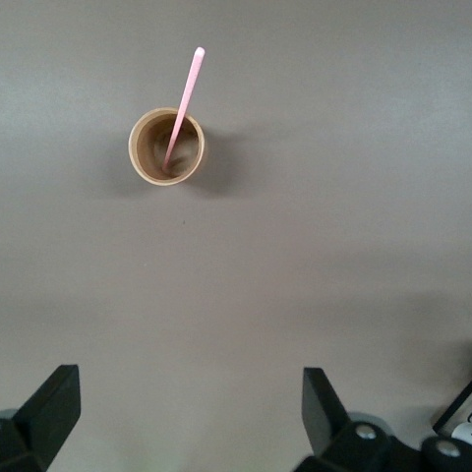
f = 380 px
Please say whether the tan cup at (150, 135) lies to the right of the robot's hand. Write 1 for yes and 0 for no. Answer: 0
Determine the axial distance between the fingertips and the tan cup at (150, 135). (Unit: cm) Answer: 31.4
